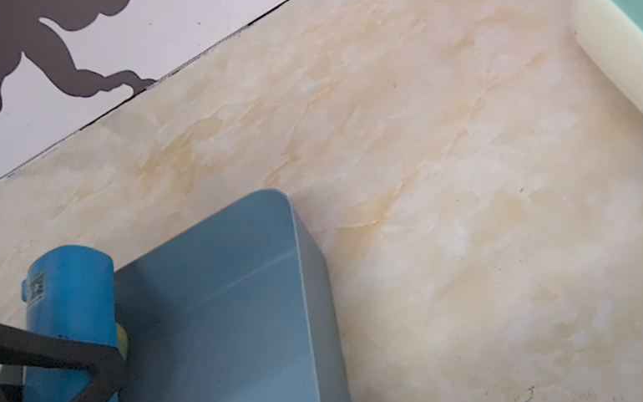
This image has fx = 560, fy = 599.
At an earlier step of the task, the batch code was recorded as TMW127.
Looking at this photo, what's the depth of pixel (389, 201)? about 322 mm
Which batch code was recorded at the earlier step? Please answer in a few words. Batch code TMW127
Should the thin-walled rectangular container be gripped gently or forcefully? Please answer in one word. Gently
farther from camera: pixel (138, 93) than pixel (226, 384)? yes
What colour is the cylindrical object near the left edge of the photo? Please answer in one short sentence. The cylindrical object is blue.
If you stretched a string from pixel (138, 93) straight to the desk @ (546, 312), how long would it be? about 490 mm
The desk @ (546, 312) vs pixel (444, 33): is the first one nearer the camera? yes
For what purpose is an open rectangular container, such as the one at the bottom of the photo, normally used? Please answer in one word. Storage
